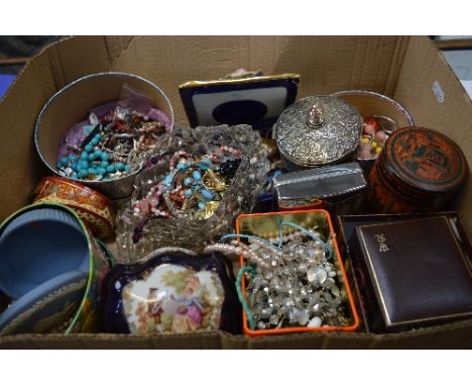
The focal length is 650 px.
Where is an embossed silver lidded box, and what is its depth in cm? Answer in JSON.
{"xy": [318, 131], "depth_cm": 78.7}
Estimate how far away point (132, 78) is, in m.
0.888
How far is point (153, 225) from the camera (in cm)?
76.7
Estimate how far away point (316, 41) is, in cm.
87.4
